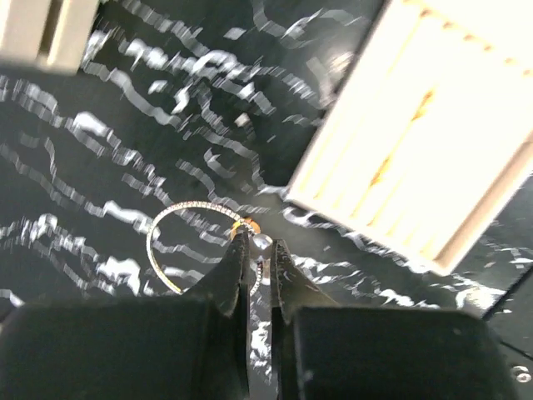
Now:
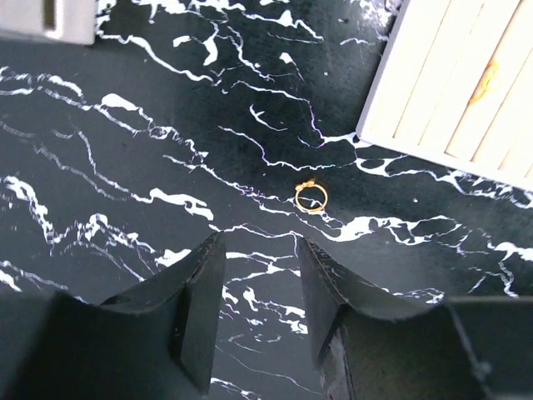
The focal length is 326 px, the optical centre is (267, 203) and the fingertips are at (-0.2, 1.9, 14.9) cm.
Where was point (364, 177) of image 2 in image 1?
[288, 225]
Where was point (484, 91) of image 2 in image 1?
[381, 178]
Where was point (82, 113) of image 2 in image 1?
[51, 129]
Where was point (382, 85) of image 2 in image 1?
[310, 159]
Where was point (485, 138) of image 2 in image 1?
[380, 211]
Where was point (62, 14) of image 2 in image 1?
[57, 45]
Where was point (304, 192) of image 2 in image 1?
[239, 228]
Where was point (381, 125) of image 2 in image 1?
[307, 186]
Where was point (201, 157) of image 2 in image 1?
[158, 181]
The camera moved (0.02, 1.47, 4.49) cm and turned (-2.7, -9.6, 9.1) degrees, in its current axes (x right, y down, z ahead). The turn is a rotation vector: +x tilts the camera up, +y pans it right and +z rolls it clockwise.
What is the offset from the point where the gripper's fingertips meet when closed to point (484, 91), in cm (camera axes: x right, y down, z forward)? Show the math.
Same point in image 1: (381, 178)
Lens distortion: small
With the camera's turn undone = (381, 178) rotated by (2.7, 9.6, -9.1) degrees = (440, 136)
Disparity in y = 136 - 91 = 45 px
Pixels from centre = 136 - 203 = -67 px
Depth = (focal length * move down - pixels from centre * move ahead) / disparity = (326 * 1.47 - (-67) * 4.49) / 45 = (479.22 - (-300.83)) / 45 = 780.05 / 45 = 17.3 cm
Right of the camera: about 11.7 cm
Down from the camera: about -6.0 cm
From the fingertips = (right, down, depth) - fingertips = (11.7, -6.0, 17.3) - (-0.2, 1.9, 14.9) = (11.9, -7.9, 2.4) cm
Would the fingertips close on that exact spot? no
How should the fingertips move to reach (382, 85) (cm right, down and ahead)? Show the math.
Same point in image 1: (310, 159)
Lens distortion: small
With the camera's turn undone = (310, 159) rotated by (2.7, 9.6, -9.1) degrees = (359, 130)
Disparity in y = 130 - 85 = 45 px
Pixels from centre = 130 - 203 = -73 px
Depth = (focal length * move down - pixels from centre * move ahead) / disparity = (326 * 1.47 - (-73) * 4.49) / 45 = (479.22 - (-327.77)) / 45 = 806.99 / 45 = 17.9 cm
Right of the camera = (x - centre x) * depth / focal length = (382 - 267) * 17.9 / 326 = 6.3 cm
Down from the camera = (y - centre y) * depth / focal length = (85 - 203) * 17.9 / 326 = -6.5 cm
From the fingertips = (right, down, depth) - fingertips = (6.3, -6.5, 17.9) - (-0.2, 1.9, 14.9) = (6.5, -8.4, 3.0) cm
Would the fingertips close on that exact spot? no
